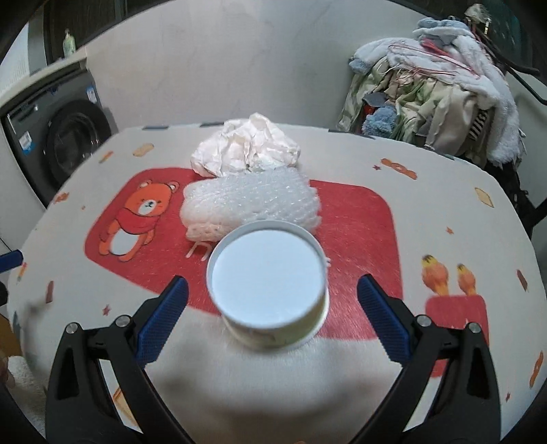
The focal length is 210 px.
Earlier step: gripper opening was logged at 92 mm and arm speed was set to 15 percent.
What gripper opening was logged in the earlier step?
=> The gripper opening was logged at 92 mm.
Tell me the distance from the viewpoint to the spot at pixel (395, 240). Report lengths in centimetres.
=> 18.8
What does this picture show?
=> A two-fingered gripper is over a printed tabletop with several white objects on it, in a room with a washing machine and a pile of fabric.
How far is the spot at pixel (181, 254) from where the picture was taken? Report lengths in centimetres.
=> 19.0
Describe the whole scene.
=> A pale table surface printed with a cartoon bear and red patches holds a few white items, including a round-topped object, a textured roll and a crumpled piece. Two dark gripper fingers with blue tips reach in from the bottom of the view. Behind the table are a front-loading washing machine on the left and a heap of fabric on the right.
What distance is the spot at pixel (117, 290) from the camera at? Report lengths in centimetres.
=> 16.1
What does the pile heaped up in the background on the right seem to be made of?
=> Fabric, such as clothes or towels
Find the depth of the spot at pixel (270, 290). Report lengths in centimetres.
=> 10.7
